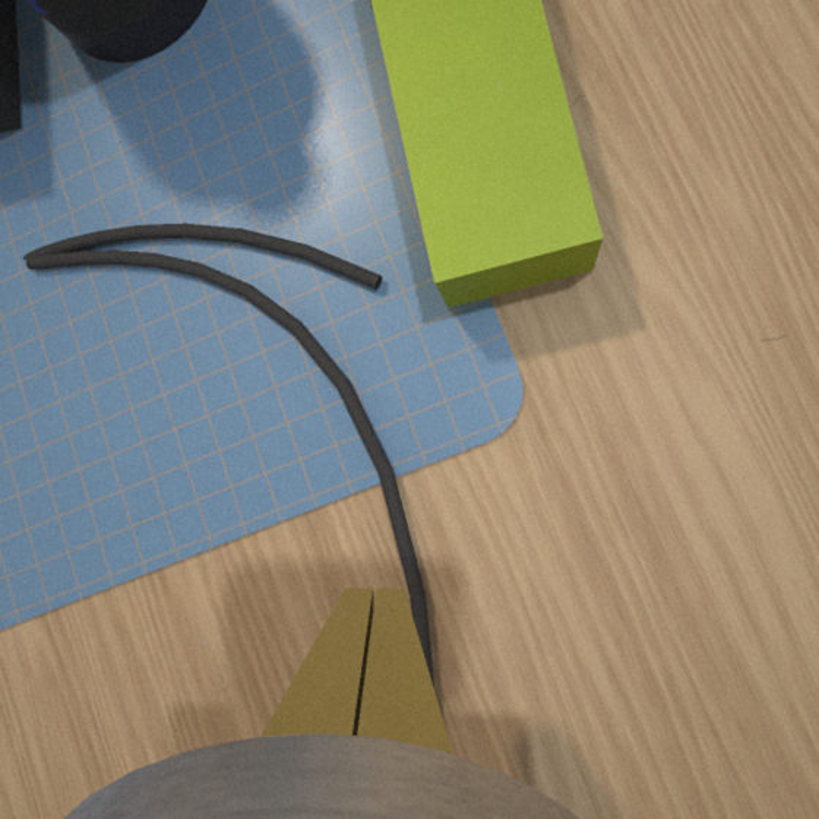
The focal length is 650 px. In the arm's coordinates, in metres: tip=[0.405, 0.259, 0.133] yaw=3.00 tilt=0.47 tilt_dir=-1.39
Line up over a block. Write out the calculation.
Block: pixel (489, 144)
Spot straight below the gripper: (426, 561)
Offset right in the image: about 0.023 m
Offset up in the image: about 0.116 m
Image right, in the arm's axes = (cos(yaw), sin(yaw)) = (cos(3.00), sin(3.00)) = (-0.990, 0.141)
Image up, in the arm's axes = (-sin(yaw), cos(yaw)) = (-0.141, -0.990)
Move = offset right * image right + offset up * image up = 0.023 * (-0.990, 0.141) + 0.116 * (-0.141, -0.990) = (-0.039, -0.112) m
New position = tip + move = (0.405, 0.259) + (-0.039, -0.112) = (0.366, 0.147) m
Length of the move = sqrt((-0.039)^2 + (-0.112)^2) = 0.119 m
Lined up before moving (within 0.02 m)? 0.119 >= 0.02, so no
